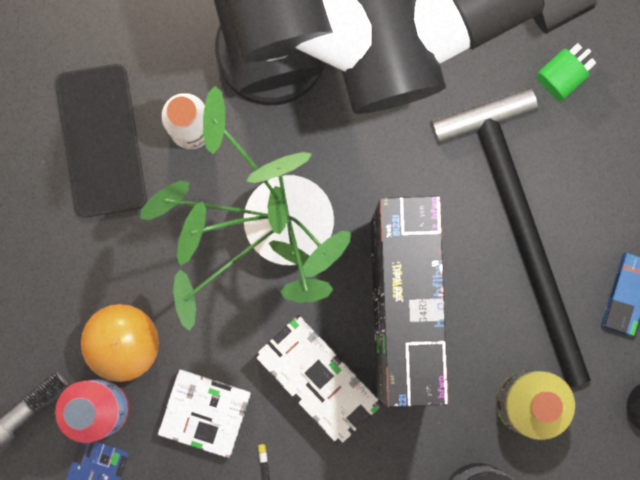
depth to the hammer at pixel (x=519, y=214): 185 cm
less depth (point (x=301, y=270) vs the charger at pixel (x=565, y=73)): Point (x=301, y=270)
depth reading for the box at pixel (x=204, y=413): 183 cm
Euclidean distance the charger at pixel (x=565, y=73) to the hammer at pixel (x=519, y=214): 15 cm
point (x=608, y=303) z distance from camera: 186 cm
direct distance point (x=522, y=2)–the box at pixel (x=204, y=413): 54 cm
depth to point (x=70, y=129): 187 cm
point (x=522, y=2) z distance from camera: 162 cm
